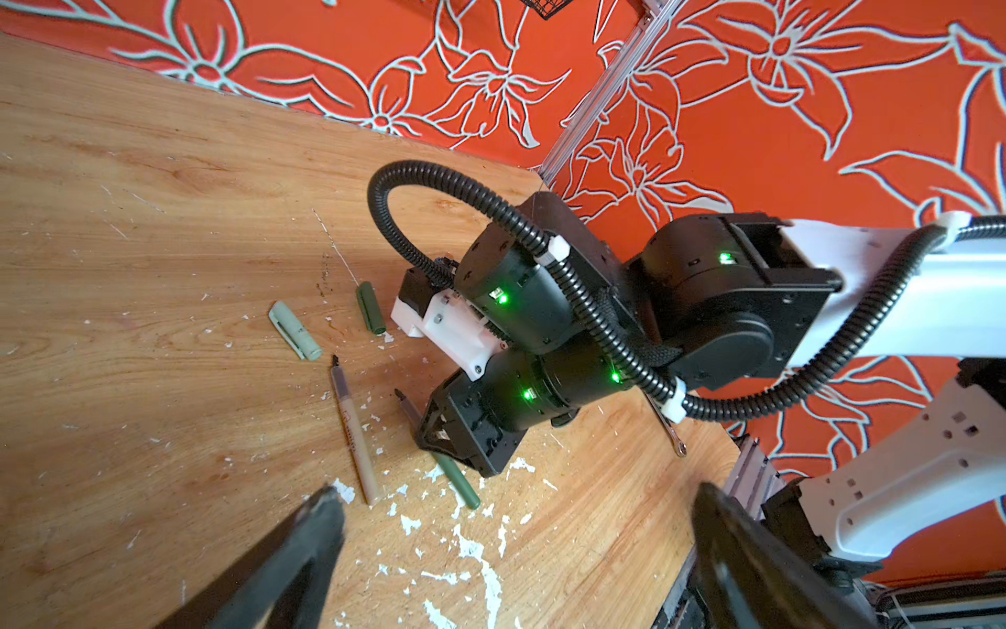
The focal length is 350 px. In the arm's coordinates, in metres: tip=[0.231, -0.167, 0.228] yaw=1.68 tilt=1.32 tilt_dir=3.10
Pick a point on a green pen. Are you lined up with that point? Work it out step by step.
Green pen: pixel (473, 501)
Spot straight below the gripper: (324, 622)
Error right in the image ≈ 0.097 m
Error up in the image ≈ 0.082 m
Image right, in the arm's axes = (cos(yaw), sin(yaw)) = (cos(1.68), sin(1.68)) = (-0.109, 0.994)
Image up, in the arm's axes = (-sin(yaw), cos(yaw)) = (-0.994, -0.109)
Move = error right · image right + error up · image up = 0.097 · (-0.109, 0.994) + 0.082 · (-0.994, -0.109) = (-0.092, 0.087) m
Target = tip + move = (0.231, -0.167) + (-0.092, 0.087) = (0.139, -0.080) m
Length of the move = √((-0.092)² + 0.087²) = 0.127 m
Lined up (within 0.02 m)? 0.127 ≥ 0.02, so no
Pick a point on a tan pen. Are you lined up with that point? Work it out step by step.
Tan pen: pixel (347, 407)
Spot straight below the gripper: (324, 622)
Error right in the image ≈ -0.029 m (measured in the arm's xy plane; from this camera angle, the point appears right of the landing spot)
Error up in the image ≈ 0.126 m
Image right, in the arm's axes = (cos(yaw), sin(yaw)) = (cos(1.68), sin(1.68)) = (-0.109, 0.994)
Image up, in the arm's axes = (-sin(yaw), cos(yaw)) = (-0.994, -0.109)
Move = error right · image right + error up · image up = -0.029 · (-0.109, 0.994) + 0.126 · (-0.994, -0.109) = (-0.122, -0.043) m
Target = tip + move = (0.231, -0.167) + (-0.122, -0.043) = (0.109, -0.210) m
Length of the move = √((-0.122)² + (-0.043)²) = 0.129 m
Lined up (within 0.02 m)? 0.129 ≥ 0.02, so no
